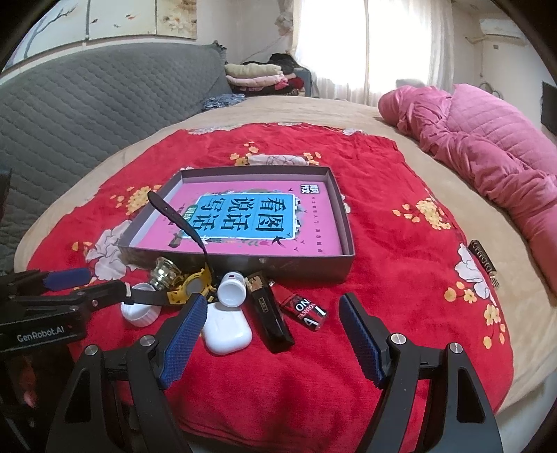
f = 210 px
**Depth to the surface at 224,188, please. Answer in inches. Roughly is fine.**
About 15 in.

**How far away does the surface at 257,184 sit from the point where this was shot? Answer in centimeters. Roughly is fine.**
About 39 cm.

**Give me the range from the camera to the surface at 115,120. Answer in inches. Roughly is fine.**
About 25 in.

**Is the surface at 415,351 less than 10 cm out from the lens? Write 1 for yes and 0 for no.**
1

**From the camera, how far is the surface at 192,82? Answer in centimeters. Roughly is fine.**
About 109 cm.

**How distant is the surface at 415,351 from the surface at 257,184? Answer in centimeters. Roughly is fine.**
About 37 cm.

